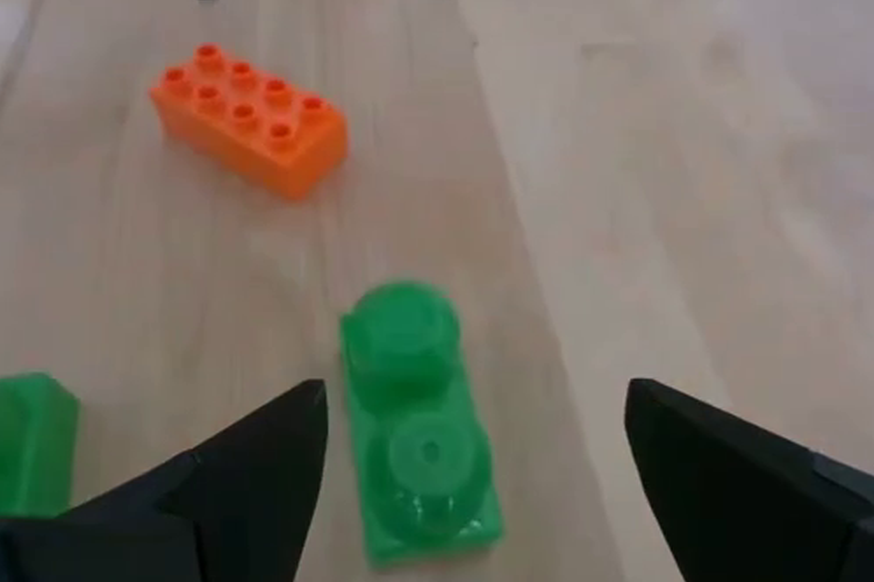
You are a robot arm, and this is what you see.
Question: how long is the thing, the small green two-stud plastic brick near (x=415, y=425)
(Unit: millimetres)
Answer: 61 millimeters

